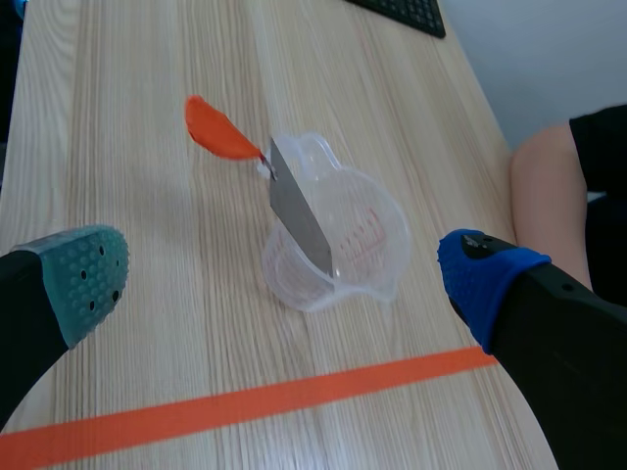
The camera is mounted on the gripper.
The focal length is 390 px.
[request] What's the camera depth reading for the pale wooden tabletop at [119, 176]? Answer in a sentence.
[reply] I'd say 0.286 m.
[request] How far away from the viewer does pixel [100, 183] sit? Answer in a sentence.
[reply] I'd estimate 0.278 m.
[request] what is the distance from camera to pixel [344, 236] minus the distance to pixel [567, 422]
Answer in a sentence.
[reply] I'd say 0.250 m.
[request] Please report the distance between the lens and pixel [114, 220]. Answer in a sentence.
[reply] It's 0.270 m away.
